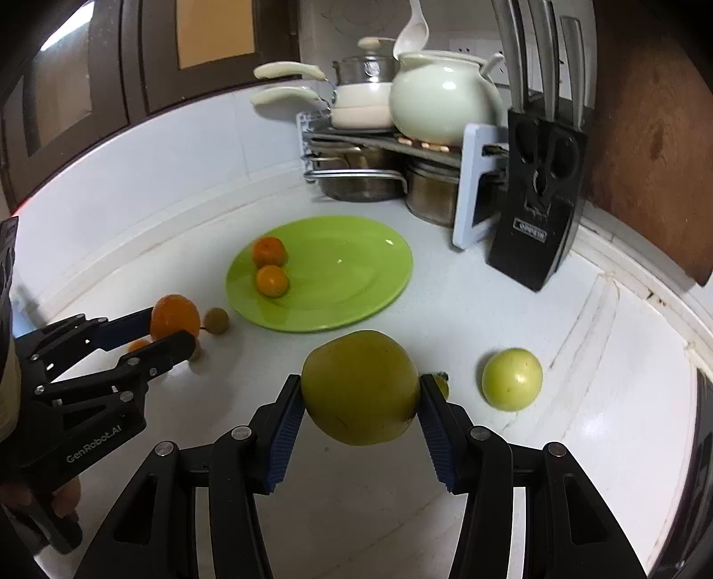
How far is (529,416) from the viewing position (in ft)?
0.592

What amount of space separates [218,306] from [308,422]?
7.25 inches

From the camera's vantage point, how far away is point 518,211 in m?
0.262

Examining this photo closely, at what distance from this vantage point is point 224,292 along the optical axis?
31.0cm

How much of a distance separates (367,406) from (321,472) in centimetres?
11.2

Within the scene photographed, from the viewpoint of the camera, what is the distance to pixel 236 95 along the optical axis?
371mm

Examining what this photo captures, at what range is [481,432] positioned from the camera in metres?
0.071

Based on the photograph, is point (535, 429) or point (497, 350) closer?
point (535, 429)

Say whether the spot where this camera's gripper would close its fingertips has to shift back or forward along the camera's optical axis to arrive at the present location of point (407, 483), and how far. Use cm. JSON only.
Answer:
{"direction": "forward", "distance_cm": 2.7}

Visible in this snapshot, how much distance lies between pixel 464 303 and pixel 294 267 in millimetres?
204

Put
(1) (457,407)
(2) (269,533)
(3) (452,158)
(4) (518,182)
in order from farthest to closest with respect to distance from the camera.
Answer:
(3) (452,158) > (4) (518,182) > (2) (269,533) > (1) (457,407)

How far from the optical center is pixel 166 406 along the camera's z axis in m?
0.197

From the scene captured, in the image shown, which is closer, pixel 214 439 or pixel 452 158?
pixel 214 439

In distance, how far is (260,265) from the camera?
1.024ft

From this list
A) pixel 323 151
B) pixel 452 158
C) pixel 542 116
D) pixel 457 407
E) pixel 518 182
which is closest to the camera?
pixel 457 407

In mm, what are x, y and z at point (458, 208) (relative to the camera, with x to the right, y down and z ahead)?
(115, -114, 294)

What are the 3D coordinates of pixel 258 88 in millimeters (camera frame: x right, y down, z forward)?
(-201, -427, 387)

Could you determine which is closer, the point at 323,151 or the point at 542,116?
the point at 542,116

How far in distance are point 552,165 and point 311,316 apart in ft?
0.906

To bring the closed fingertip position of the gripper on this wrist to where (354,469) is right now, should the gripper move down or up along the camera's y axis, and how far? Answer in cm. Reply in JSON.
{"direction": "down", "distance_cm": 7.7}

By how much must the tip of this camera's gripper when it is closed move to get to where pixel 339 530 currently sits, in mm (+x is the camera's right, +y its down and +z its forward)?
(-15, 108, 4)

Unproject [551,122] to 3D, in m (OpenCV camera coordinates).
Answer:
(0.171, -0.164, 0.159)

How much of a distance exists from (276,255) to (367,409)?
0.259m

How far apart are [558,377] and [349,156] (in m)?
0.427

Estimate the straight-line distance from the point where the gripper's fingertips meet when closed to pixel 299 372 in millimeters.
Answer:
113

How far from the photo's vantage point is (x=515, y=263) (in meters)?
0.291

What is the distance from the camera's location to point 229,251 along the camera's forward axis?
37.9cm
